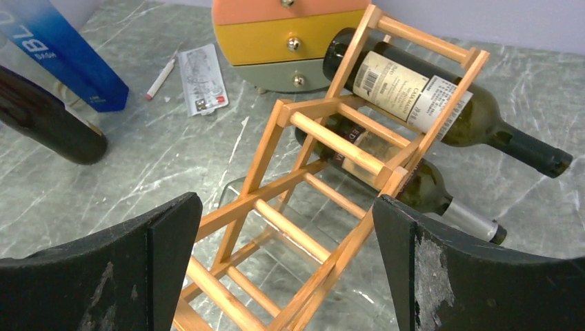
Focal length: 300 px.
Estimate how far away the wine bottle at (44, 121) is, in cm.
45.0
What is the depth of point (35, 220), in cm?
51.4
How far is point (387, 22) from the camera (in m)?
0.31
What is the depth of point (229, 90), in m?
0.59
